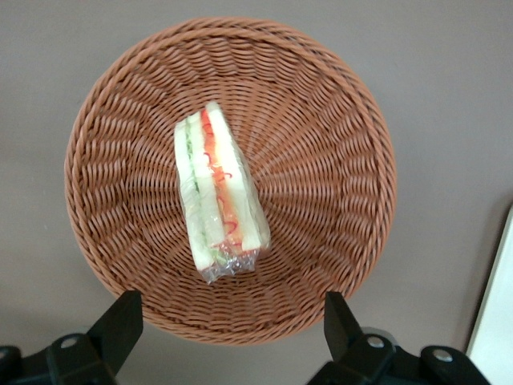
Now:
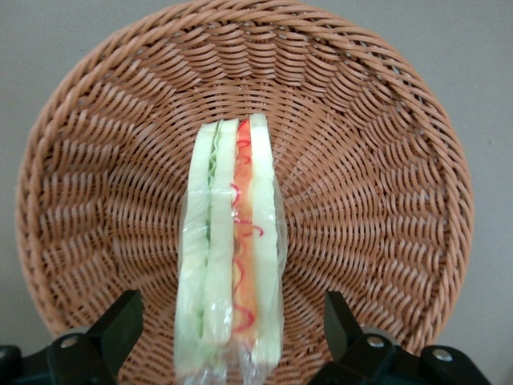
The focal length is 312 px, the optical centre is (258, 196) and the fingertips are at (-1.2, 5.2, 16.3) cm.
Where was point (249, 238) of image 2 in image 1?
[223, 181]
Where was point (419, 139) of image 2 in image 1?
[341, 98]
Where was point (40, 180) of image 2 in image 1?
[80, 196]
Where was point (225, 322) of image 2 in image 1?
[219, 231]
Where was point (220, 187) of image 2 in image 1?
[197, 157]
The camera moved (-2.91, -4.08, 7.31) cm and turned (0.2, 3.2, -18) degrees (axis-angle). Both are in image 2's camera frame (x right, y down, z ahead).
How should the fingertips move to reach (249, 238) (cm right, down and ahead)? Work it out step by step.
In image 1: (223, 181)
Lens distortion: small
Corrected for the turn = (223, 181) rotated by (-0.2, -3.2, 18) degrees = (212, 169)
Shift in y = 169 − 238 = -69 px
Pixels from centre = 169 − 196 = -27 px
Depth = (focal length × move down − pixels from centre × move ahead) / shift = (312 × (-4.08) − (-27) × 7.31) / (-69) = (-1272.96 − (-197.37)) / (-69) = -1075.59 / (-69) = 15.6 cm
Right of the camera = (x − centre x) × depth / focal length = (249 − 258) × 15.6 / 312 = -0.5 cm
Down from the camera = (y − centre y) × depth / focal length = (238 − 196) × 15.6 / 312 = 2.1 cm
From the fingertips = (right, down, depth) − fingertips = (-0.5, 2.1, 15.6) − (-1.2, 5.2, 16.3) = (0.7, -3.1, -0.7) cm
Is that point where the fingertips would close? no
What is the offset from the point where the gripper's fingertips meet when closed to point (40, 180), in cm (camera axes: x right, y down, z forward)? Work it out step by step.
In image 1: (80, 196)
Lens distortion: small
Corrected for the turn = (80, 196) rotated by (-0.2, -3.2, 18) degrees = (65, 137)
Shift in y = 137 − 180 = -43 px
Pixels from centre = 137 − 196 = -59 px
Depth = (focal length × move down − pixels from centre × move ahead) / shift = (312 × (-4.08) − (-59) × 7.31) / (-43) = (-1272.96 − (-431.29)) / (-43) = -841.67 / (-43) = 19.6 cm
Right of the camera ≈ -13.9 cm
Down from the camera ≈ -1.0 cm
From the fingertips = (right, down, depth) − fingertips = (-13.9, -1.0, 19.6) − (-1.2, 5.2, 16.3) = (-12.7, -6.2, 3.3) cm
Is that point where the fingertips would close? no
